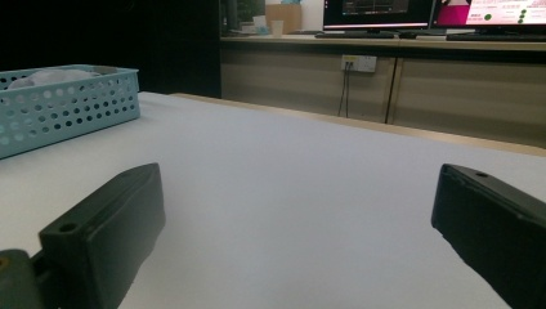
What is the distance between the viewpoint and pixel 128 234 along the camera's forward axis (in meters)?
0.067

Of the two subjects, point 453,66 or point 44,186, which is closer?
point 44,186

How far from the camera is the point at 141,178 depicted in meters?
0.076

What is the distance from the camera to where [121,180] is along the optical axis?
7.4cm

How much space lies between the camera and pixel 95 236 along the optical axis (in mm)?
56

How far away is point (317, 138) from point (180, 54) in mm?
1011

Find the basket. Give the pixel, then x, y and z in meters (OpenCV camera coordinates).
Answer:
(65,107), at (-0.298, -0.067, 0.399)

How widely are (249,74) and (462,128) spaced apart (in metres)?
1.178

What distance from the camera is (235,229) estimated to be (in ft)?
0.769

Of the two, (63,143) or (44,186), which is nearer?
(44,186)

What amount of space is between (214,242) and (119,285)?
6.44 inches

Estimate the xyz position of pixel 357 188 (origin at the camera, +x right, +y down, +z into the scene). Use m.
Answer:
(0.087, 0.035, 0.287)

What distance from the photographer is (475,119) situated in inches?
49.37

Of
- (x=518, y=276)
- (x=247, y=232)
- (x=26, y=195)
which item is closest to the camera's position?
(x=518, y=276)

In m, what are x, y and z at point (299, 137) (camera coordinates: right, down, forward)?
(0.039, -0.025, 0.412)

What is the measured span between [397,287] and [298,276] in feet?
0.212

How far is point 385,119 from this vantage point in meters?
1.446

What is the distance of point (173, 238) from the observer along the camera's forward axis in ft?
0.741
